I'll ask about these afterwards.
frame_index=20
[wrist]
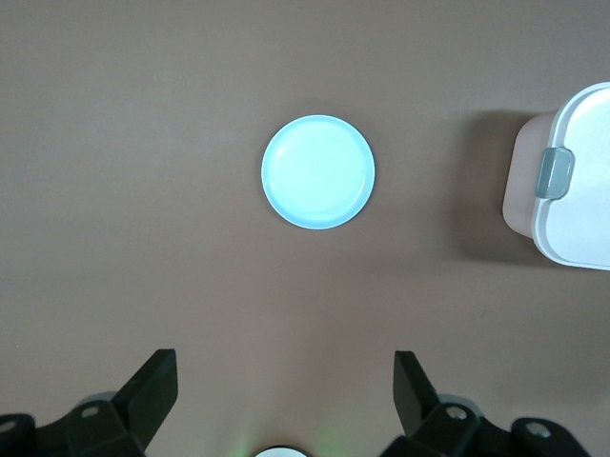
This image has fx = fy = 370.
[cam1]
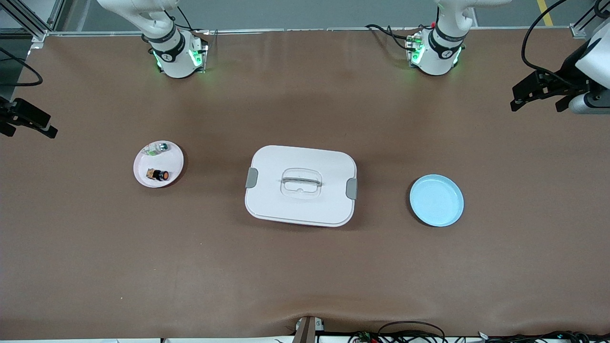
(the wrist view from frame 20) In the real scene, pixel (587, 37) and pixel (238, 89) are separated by 560 mm, point to point.
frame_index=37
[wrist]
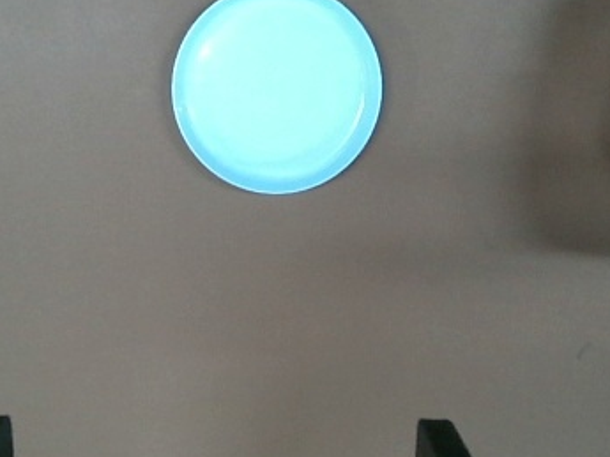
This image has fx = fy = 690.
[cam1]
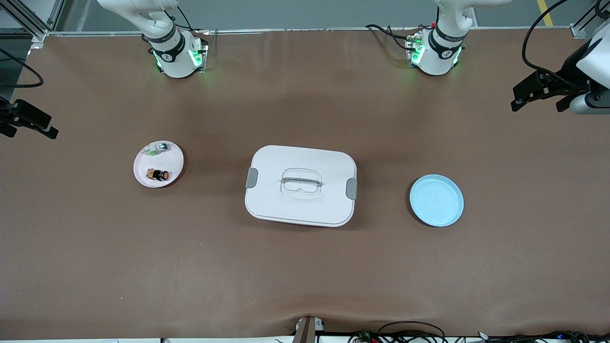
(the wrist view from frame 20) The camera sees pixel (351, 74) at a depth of 591 mm.
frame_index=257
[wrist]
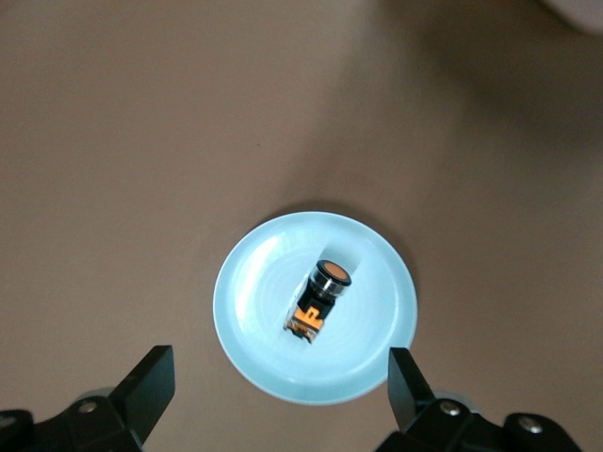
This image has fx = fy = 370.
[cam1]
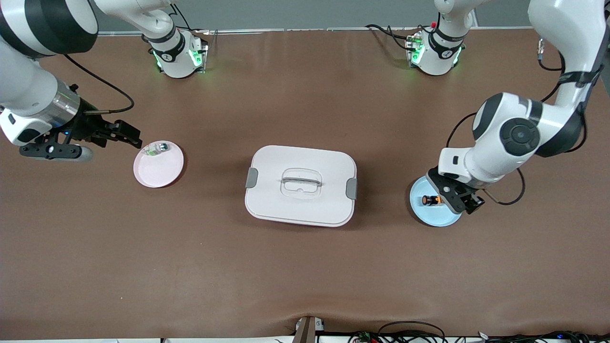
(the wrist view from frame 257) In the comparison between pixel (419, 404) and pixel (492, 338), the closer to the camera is pixel (419, 404).
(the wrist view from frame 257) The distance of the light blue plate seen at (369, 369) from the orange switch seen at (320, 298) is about 98 mm.
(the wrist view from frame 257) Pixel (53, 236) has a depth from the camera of 350 mm.
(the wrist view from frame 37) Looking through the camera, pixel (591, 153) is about 649 mm away.
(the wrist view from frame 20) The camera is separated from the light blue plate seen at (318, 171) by 613 mm.
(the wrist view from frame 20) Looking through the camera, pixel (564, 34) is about 581 mm away.
